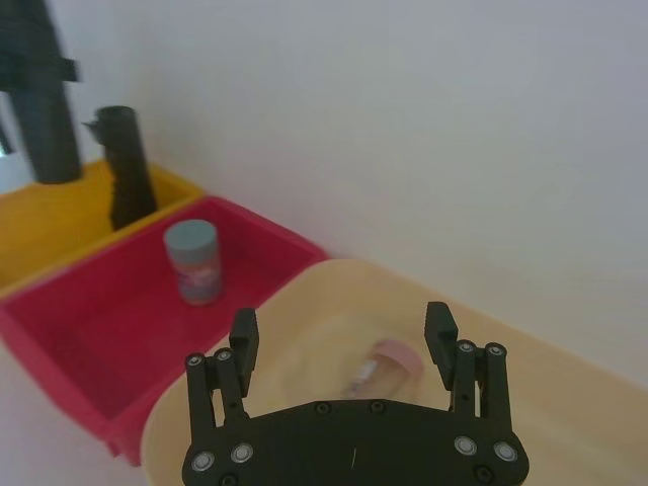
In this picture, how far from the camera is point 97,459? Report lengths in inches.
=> About 11.9 inches
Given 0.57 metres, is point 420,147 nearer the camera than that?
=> Yep
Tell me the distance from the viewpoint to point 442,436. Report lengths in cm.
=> About 10.1 centimetres
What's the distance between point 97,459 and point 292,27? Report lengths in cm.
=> About 36.9 centimetres
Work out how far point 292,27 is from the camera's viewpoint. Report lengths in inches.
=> About 12.4 inches
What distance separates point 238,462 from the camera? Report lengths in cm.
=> About 9.9 centimetres
